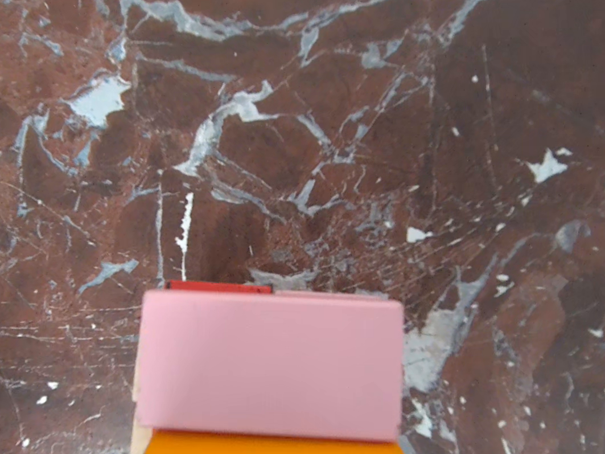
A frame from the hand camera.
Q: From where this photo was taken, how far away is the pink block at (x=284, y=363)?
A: Roughly 8.8 centimetres from the viewpoint.
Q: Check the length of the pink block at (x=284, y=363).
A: Estimated 6.0 centimetres.
